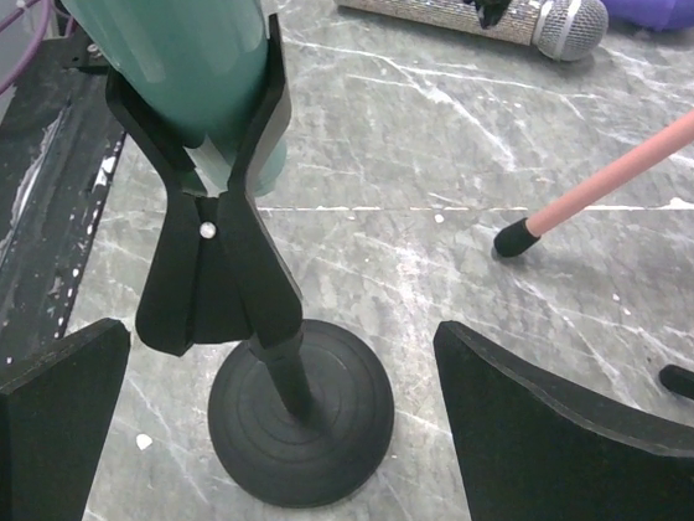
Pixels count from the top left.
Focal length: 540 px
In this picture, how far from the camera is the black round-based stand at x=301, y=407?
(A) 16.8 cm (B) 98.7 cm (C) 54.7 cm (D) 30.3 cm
(D) 30.3 cm
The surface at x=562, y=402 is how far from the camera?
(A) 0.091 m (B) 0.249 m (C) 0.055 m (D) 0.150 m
(A) 0.091 m
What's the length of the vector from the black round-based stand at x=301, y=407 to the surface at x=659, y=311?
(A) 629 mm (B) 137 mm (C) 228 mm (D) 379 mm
(C) 228 mm
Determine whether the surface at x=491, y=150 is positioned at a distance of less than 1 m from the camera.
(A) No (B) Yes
(B) Yes
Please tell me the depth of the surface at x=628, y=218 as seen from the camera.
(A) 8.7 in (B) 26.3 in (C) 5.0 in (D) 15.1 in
(D) 15.1 in
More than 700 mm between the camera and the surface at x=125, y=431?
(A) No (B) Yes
(A) No
